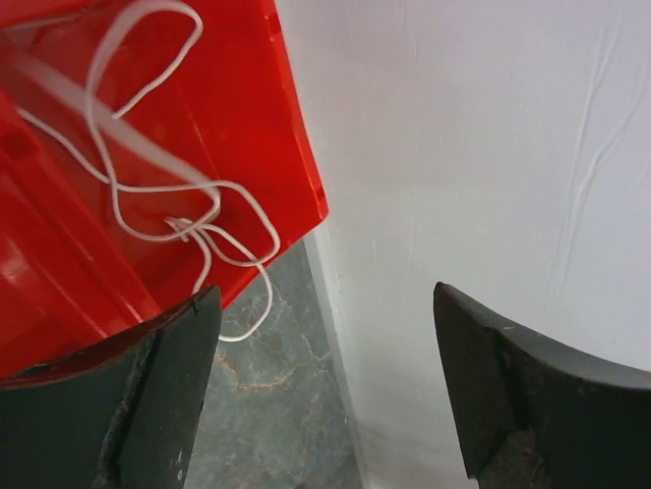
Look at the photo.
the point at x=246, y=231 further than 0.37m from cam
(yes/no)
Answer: No.
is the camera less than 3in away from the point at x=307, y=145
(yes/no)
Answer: No.
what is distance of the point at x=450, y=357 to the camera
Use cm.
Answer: Approx. 12.8cm.
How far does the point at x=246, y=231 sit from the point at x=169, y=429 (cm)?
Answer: Approx. 16.1cm.
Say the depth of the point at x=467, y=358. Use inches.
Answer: Approx. 4.4in.
